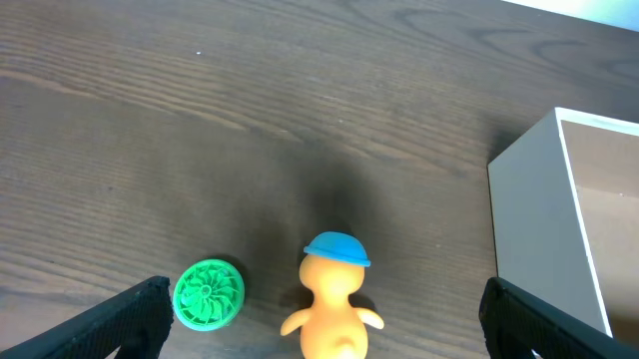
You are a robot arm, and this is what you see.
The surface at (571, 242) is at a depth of 0.229 metres.
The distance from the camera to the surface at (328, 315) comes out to 0.232 metres.
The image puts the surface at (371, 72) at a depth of 0.403 metres.
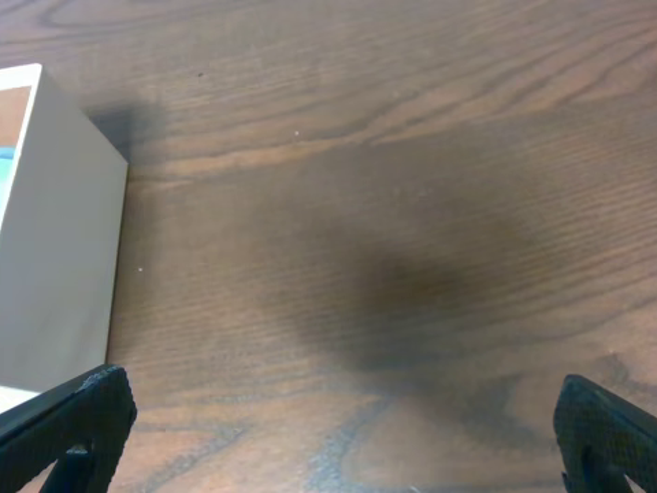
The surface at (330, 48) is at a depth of 0.382 metres.
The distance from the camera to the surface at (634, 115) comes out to 0.315 metres.
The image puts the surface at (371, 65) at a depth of 0.368 metres.
